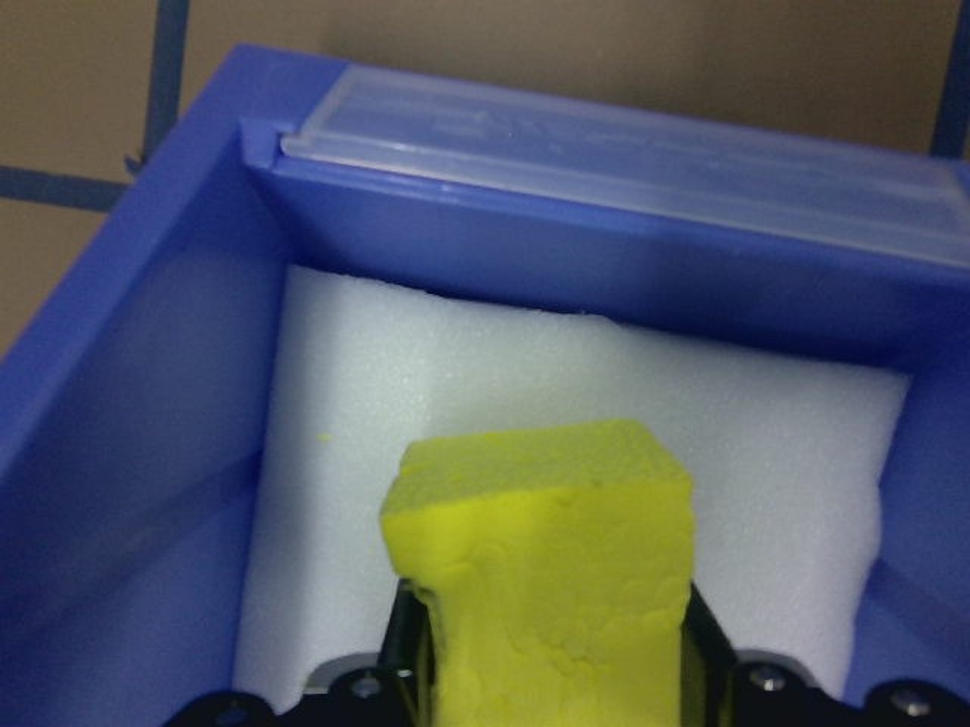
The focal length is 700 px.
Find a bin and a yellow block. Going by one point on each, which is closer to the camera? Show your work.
Bin: pixel (782, 243), depth ≈ 16.1 cm
Yellow block: pixel (543, 541), depth ≈ 13.3 cm
Depths: 13.3 < 16.1
Closer to the camera: yellow block
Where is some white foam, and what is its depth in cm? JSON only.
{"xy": [385, 367], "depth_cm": 20.3}
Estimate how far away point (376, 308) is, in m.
0.20
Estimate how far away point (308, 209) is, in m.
0.18
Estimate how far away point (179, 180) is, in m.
0.15
